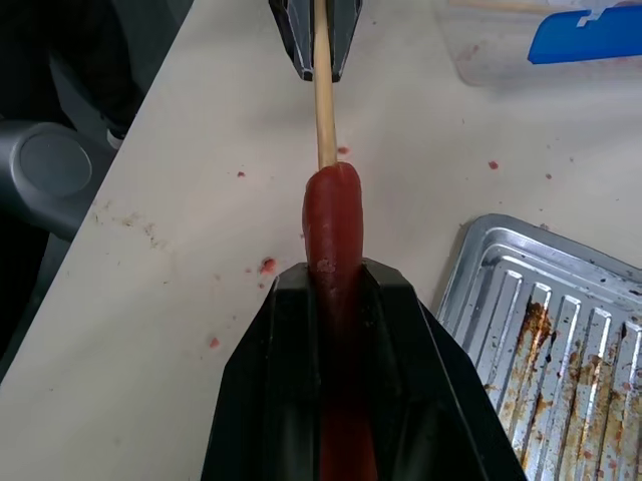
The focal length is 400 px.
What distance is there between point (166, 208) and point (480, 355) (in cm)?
15.2

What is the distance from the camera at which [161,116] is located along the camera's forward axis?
0.205 meters

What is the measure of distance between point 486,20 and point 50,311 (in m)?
0.279

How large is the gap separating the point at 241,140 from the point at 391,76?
0.092 metres

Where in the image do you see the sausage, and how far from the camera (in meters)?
[331, 225], 0.087 meters

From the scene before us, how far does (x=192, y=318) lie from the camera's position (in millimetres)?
163

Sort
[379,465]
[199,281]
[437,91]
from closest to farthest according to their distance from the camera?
[379,465] < [199,281] < [437,91]

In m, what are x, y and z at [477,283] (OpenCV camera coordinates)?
(0.071, 0.019, 0.172)

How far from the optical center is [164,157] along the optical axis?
195 millimetres

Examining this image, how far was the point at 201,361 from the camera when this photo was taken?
0.156m

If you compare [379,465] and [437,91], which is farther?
[437,91]

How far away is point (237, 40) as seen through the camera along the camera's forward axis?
0.225m

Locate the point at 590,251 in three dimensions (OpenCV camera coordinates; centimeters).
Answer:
(12.1, 0.5, 17.3)

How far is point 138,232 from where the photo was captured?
17.8 cm

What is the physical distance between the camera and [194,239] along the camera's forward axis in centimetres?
17.8

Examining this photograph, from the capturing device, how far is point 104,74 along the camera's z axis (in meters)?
0.822

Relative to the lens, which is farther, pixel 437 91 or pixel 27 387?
pixel 437 91

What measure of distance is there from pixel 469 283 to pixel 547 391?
0.052 m
